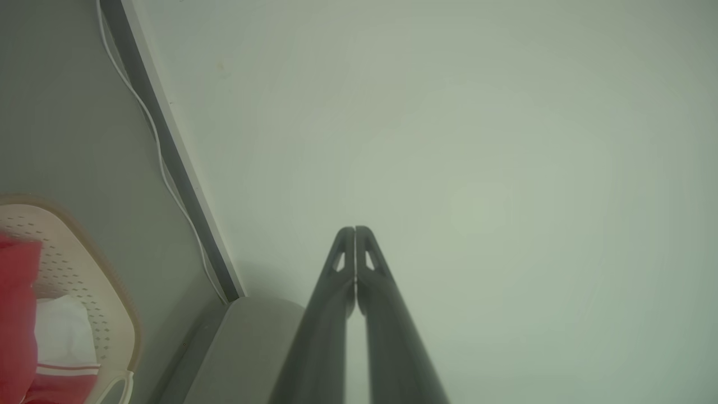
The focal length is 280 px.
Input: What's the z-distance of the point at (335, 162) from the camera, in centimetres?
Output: Approximately 66.7 centimetres.
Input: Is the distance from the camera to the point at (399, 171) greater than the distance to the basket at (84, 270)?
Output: yes
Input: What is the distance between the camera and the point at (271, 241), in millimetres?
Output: Maybe 802 millimetres.
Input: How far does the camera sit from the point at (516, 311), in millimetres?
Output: About 883 millimetres.
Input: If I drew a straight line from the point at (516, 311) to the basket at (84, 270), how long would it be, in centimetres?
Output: The distance is about 105.5 centimetres.
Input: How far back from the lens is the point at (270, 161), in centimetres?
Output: Estimated at 67.2 centimetres.
